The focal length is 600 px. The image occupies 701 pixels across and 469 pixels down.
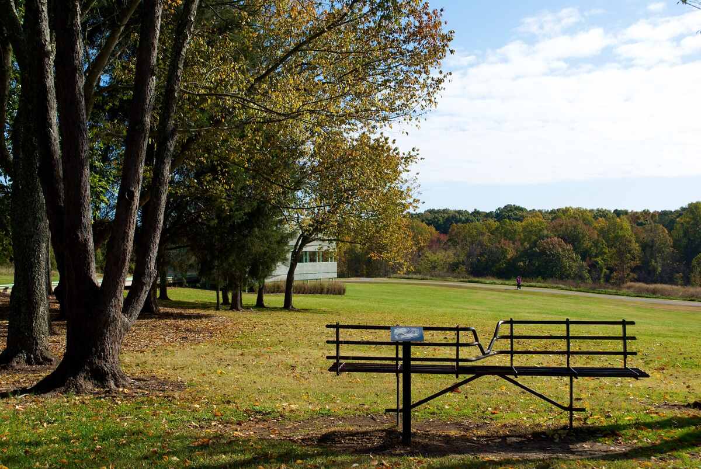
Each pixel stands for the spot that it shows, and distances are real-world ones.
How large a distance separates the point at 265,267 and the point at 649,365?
61.0ft

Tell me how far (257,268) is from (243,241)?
418 cm

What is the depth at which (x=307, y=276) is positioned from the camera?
7212cm

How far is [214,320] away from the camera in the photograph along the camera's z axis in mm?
23891

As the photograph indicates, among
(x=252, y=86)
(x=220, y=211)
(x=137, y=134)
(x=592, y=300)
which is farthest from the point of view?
(x=592, y=300)

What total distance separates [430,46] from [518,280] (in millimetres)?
59495

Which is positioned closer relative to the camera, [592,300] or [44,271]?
[44,271]

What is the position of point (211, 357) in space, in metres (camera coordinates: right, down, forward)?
(-3.33, 2.93, 14.43)

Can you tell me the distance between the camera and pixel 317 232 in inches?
1208

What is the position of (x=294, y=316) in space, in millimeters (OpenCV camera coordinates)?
(-2642, 3872, 28609)

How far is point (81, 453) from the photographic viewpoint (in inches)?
238

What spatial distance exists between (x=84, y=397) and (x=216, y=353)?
252 inches

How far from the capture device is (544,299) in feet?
172

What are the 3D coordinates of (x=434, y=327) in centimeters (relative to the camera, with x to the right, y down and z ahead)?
(105, 117, 754)

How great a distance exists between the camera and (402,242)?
111 feet

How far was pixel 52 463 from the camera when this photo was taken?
571 centimetres

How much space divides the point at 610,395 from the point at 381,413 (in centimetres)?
458

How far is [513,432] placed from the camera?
7605 mm

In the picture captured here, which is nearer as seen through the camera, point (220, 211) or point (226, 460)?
point (226, 460)

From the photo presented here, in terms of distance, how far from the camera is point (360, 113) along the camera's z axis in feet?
45.0

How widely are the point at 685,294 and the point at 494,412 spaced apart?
5875 centimetres

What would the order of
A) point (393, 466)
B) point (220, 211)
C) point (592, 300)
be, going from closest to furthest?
point (393, 466) < point (220, 211) < point (592, 300)

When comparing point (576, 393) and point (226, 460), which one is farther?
point (576, 393)
